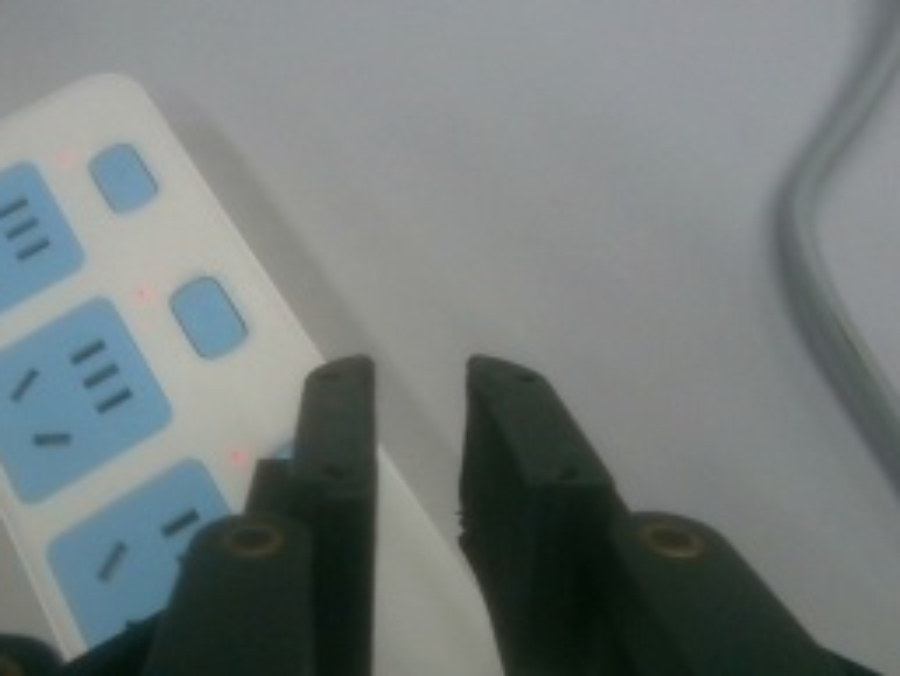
<question>Quick check: width of the blue switch button at x=208, y=313?</question>
<answer>12 millimeters</answer>
<question>Compute the norm of the vector from the blue switch button at x=208, y=313 to the power strip at x=124, y=355.</question>
<answer>19 millimeters</answer>
<question>What's the depth to the power strip at x=124, y=355?</question>
<answer>158 millimeters</answer>
